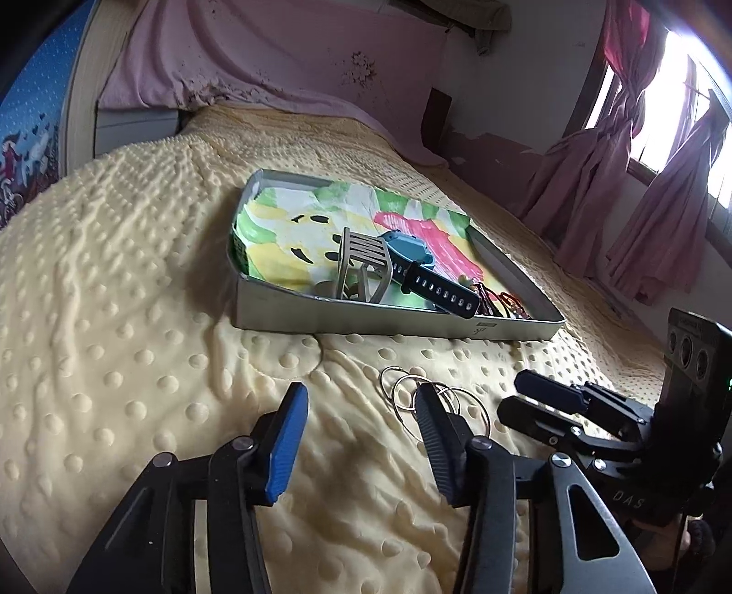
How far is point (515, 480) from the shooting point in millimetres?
62

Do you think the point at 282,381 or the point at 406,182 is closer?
the point at 282,381

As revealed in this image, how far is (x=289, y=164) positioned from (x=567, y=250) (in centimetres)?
94.2

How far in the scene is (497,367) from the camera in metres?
0.213

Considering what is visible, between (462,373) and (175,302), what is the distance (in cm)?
19.1

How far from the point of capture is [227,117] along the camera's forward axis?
76.1cm

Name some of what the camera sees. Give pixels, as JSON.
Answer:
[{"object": "pink cloth", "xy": [275, 55]}, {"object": "rings", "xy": [403, 389]}, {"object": "bedspread", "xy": [115, 320]}]

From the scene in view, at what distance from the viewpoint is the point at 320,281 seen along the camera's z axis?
8.52 inches

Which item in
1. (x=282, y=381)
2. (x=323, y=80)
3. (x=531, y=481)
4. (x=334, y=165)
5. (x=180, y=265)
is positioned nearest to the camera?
(x=531, y=481)

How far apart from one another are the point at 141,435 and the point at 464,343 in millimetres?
217

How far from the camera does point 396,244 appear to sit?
0.229m

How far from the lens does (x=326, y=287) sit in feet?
0.694

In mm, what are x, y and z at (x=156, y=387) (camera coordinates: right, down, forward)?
(-96, 32, 103)

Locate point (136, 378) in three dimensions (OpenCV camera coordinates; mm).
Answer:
(-107, 28, 100)

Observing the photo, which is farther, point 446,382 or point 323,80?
point 323,80

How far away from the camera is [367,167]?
0.655m

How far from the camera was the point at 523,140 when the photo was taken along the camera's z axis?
1.024m

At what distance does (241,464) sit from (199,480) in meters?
0.015
